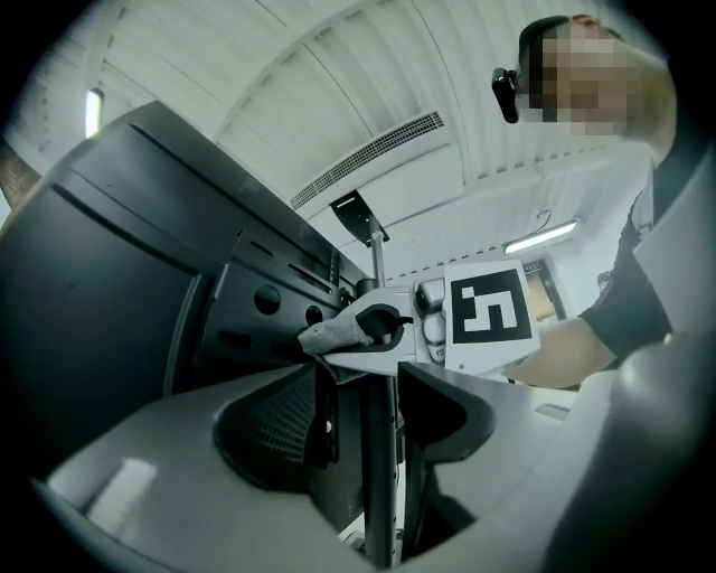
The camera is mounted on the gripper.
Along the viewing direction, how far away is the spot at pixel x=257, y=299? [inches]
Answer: 6.1
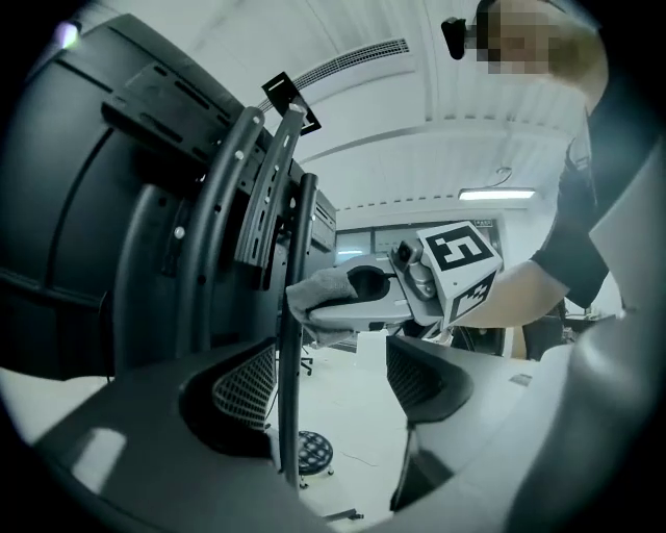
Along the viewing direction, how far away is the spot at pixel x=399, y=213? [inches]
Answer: 115.3
